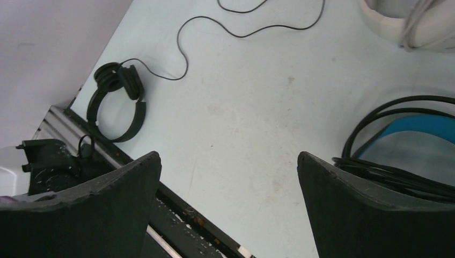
To place the white headphones at (x=424, y=30) at the small black headphones at (x=114, y=76), which direction across the image would it travel, left or right?

Left

is the white headphones at (x=424, y=30) closer to the camera than the small black headphones at (x=114, y=76) or farther? one word please

Closer

